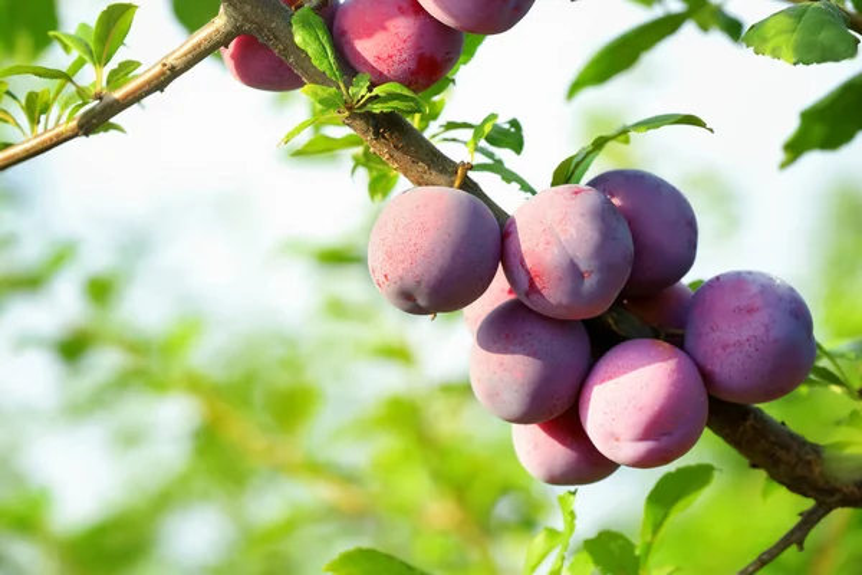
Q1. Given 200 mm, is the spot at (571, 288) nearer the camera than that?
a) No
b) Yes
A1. a

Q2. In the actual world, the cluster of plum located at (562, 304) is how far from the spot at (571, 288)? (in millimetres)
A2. 7 mm.

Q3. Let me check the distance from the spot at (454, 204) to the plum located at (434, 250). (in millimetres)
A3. 17 mm.

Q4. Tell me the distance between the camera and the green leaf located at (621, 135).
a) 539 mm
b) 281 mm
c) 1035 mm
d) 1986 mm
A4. a

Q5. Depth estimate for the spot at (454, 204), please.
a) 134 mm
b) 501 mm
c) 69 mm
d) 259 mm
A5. b

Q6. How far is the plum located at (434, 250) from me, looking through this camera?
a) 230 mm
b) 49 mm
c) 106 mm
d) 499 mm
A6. d

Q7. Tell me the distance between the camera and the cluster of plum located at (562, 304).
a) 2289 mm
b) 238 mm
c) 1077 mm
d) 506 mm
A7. d

